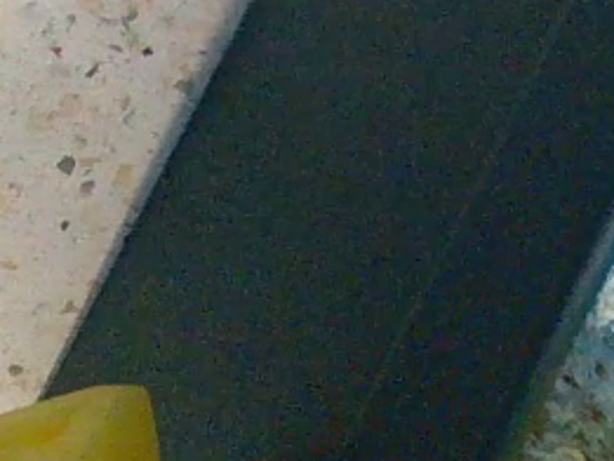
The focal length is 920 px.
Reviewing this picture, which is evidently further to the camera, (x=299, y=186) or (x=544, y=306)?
(x=299, y=186)

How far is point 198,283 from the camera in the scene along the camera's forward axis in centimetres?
11.7

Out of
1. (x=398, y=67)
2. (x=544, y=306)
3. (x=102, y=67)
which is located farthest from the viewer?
(x=102, y=67)

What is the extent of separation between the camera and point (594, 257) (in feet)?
0.26

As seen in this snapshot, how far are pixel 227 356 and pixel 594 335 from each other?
0.04m

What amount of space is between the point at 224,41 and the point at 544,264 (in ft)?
0.23

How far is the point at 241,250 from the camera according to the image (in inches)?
4.47

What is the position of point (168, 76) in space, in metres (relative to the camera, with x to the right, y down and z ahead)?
(-0.020, -0.022, 0.131)

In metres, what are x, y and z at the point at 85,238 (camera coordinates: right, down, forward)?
(-0.031, 0.001, 0.134)

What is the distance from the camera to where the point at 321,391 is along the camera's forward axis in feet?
0.32

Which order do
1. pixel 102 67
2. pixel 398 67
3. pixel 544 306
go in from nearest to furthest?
1. pixel 544 306
2. pixel 398 67
3. pixel 102 67

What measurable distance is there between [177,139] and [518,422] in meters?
0.07

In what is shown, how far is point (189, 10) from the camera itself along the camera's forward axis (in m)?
0.13

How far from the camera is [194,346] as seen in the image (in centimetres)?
11.4

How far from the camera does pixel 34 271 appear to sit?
0.13 metres

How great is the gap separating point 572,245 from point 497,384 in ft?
0.04

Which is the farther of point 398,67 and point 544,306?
point 398,67

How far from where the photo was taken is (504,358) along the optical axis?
0.08 metres

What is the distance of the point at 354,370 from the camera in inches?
3.69

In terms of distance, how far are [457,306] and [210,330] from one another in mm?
37

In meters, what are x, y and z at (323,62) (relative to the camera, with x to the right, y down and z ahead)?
(0.002, -0.021, 0.114)

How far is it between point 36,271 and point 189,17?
4.1cm

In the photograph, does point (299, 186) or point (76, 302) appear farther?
point (76, 302)
